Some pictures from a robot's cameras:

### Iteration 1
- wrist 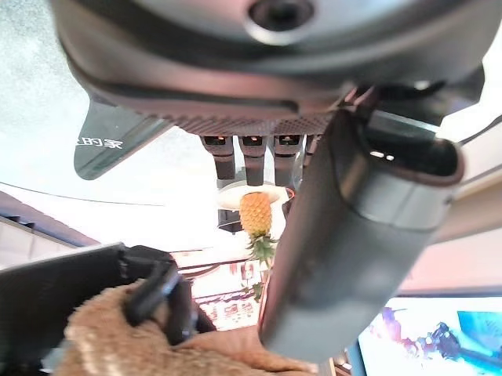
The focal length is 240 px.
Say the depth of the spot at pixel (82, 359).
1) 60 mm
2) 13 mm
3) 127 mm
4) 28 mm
3) 127 mm

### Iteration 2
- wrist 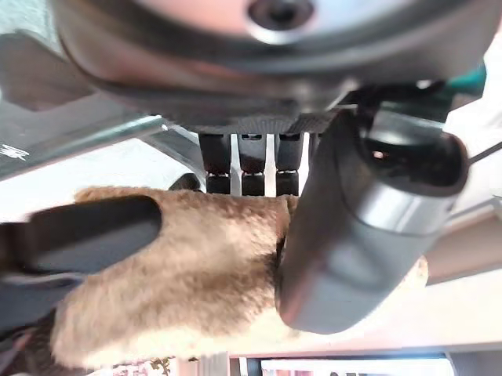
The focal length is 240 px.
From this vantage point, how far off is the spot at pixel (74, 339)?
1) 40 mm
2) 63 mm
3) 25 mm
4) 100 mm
4) 100 mm
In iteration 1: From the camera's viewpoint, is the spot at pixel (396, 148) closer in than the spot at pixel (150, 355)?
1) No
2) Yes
2) Yes
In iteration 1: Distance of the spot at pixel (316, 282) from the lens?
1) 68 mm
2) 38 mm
1) 68 mm
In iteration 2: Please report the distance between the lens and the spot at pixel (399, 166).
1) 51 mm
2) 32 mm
1) 51 mm
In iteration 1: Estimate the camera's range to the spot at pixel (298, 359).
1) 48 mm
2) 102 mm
2) 102 mm
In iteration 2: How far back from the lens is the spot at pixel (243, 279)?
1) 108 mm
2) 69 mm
1) 108 mm
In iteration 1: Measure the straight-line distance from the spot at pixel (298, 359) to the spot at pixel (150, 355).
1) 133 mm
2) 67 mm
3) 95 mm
3) 95 mm
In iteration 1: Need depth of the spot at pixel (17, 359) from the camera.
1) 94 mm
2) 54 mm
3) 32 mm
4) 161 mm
4) 161 mm
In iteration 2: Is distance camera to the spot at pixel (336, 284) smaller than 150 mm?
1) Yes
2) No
1) Yes
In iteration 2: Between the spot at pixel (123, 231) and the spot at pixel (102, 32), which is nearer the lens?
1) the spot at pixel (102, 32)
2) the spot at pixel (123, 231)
1) the spot at pixel (102, 32)
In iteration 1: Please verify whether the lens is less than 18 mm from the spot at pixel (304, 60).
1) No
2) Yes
1) No
